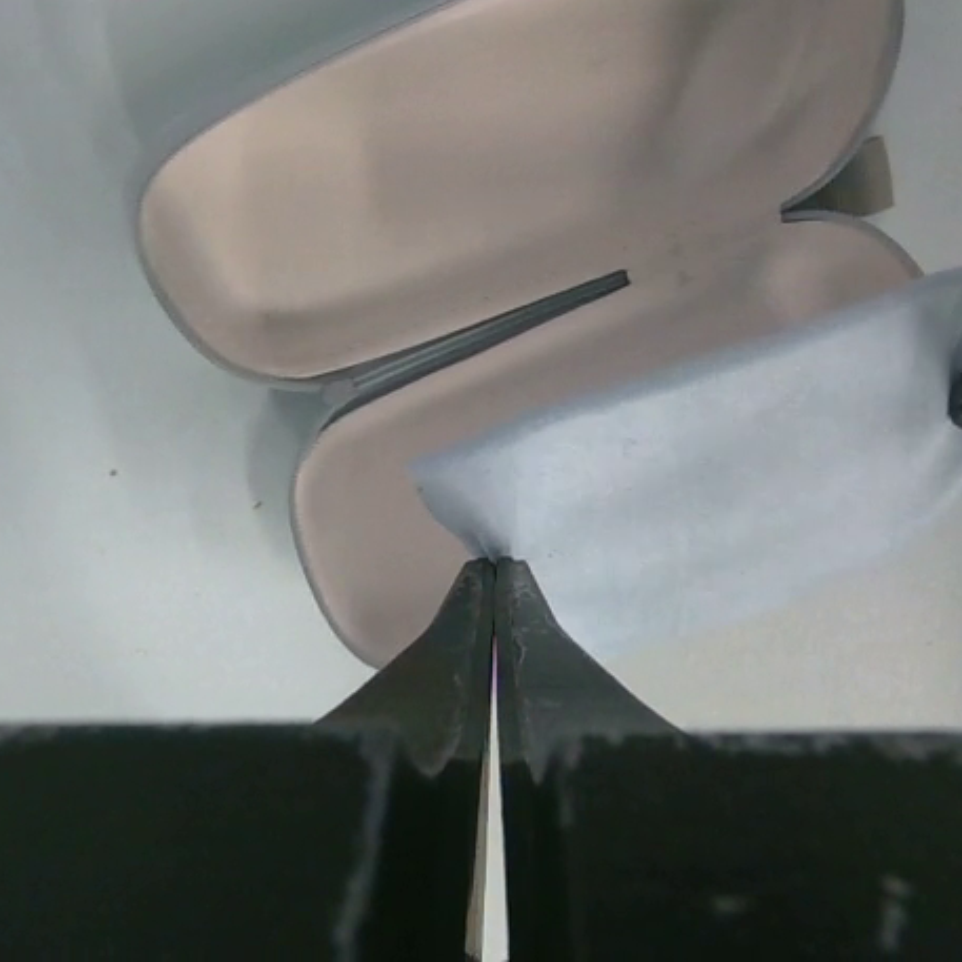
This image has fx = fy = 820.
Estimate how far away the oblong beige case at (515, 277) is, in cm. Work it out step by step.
Physical size ≈ 17.4 cm
Edge pixels: (312, 384), (886, 84)
Size in the image = √((886 − 312)² + (384 − 84)²) = 648 px
Depth = focal length × physical size ÷ size in the image = 820 × 17.4 ÷ 648 = 22.0 cm
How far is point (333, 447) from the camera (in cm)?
22.1
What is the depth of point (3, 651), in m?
0.237
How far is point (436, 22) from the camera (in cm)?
19.0
